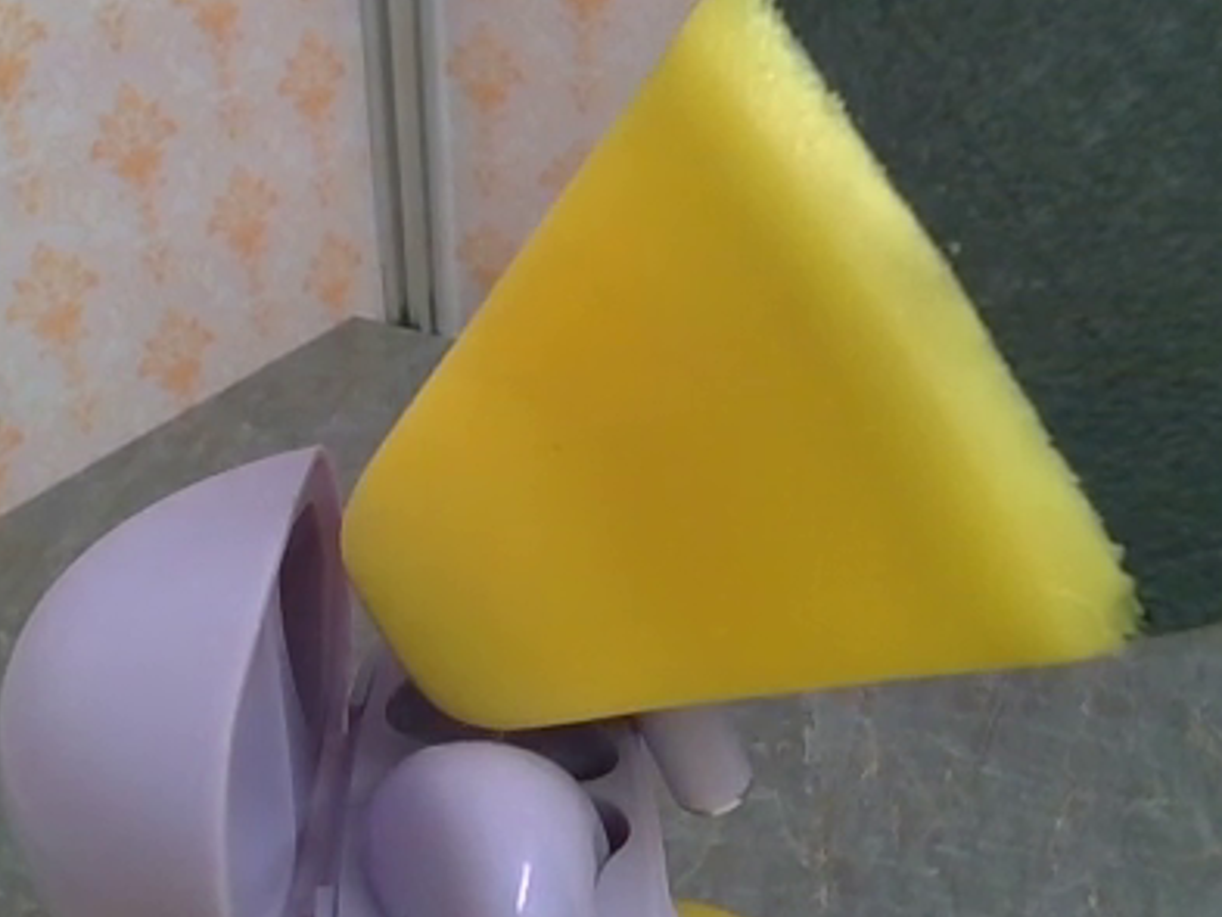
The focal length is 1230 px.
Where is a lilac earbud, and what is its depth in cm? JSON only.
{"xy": [486, 843], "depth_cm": 6.5}
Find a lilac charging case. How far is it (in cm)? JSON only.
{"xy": [197, 741], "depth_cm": 6.2}
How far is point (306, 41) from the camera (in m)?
0.731
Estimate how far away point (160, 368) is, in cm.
70.7
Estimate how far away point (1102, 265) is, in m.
0.051
